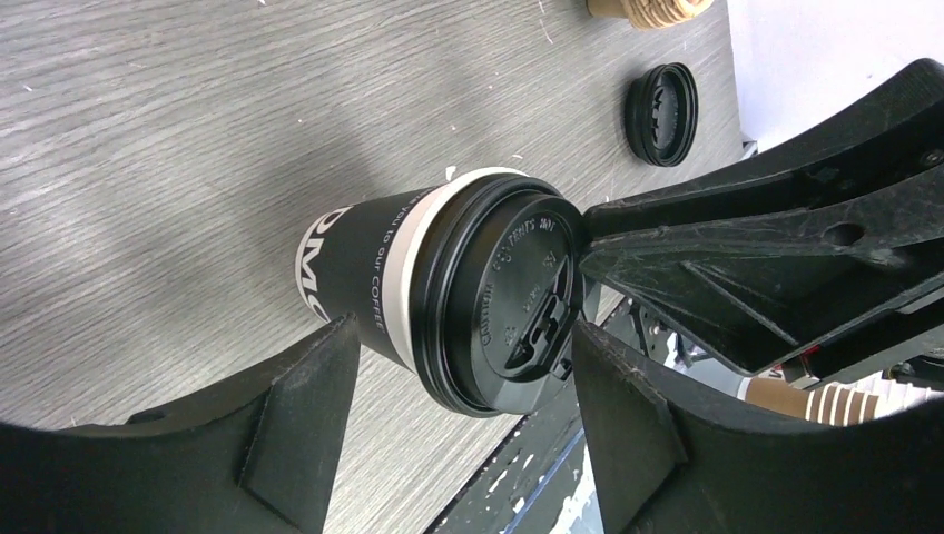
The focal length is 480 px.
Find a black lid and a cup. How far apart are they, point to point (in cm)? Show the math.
Black lid: at (500, 288), depth ≈ 15.0 cm
Cup: at (446, 258), depth ≈ 14.3 cm
Difference in the image plane ≈ 1.9 cm
Depth difference = 15.0 − 14.3 = 0.7 cm
Total distance = √(difference in the image plane² + depth difference²) = √(1.9² + 0.7²) = 2.0 cm
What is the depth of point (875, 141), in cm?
15.1
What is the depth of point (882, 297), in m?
0.144
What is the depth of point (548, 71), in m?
0.357
